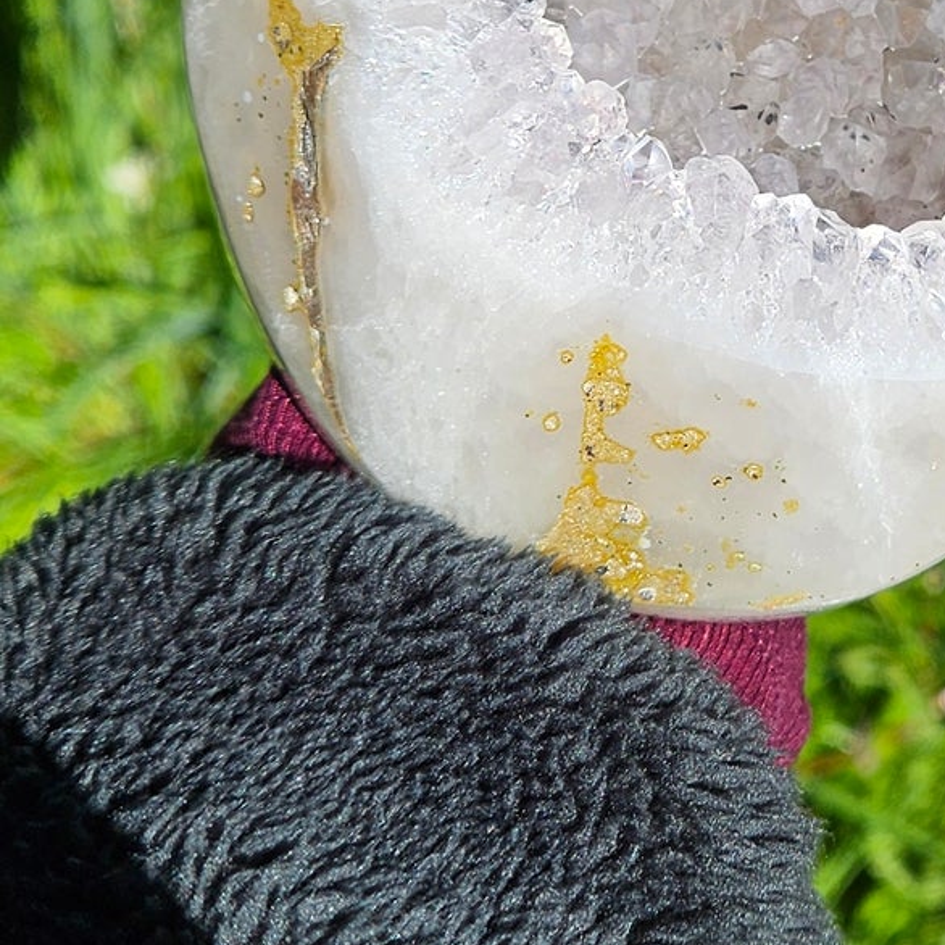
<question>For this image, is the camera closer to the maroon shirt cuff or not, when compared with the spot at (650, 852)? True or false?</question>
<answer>false</answer>
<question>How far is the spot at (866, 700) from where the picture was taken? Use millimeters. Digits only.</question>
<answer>385</answer>
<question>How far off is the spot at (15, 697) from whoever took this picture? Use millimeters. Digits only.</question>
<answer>245</answer>
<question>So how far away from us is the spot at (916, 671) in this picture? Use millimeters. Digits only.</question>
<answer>380</answer>
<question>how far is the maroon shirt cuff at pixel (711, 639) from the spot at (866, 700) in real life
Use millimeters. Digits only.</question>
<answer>95</answer>
